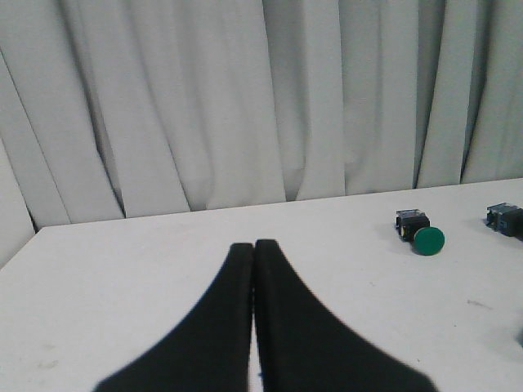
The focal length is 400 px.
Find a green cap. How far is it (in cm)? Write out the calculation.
Pixel: (429, 238)
Edges: (429, 226), (429, 255)
Apparent size = 255 − 226 = 29 px
True size ≈ 3.6 cm
Depth = focal length × true size ÷ apparent size = 400 × 3.6 ÷ 29 = 49.7 cm
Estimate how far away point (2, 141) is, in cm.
62.9
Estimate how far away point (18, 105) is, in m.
0.60
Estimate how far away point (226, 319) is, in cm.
7.7
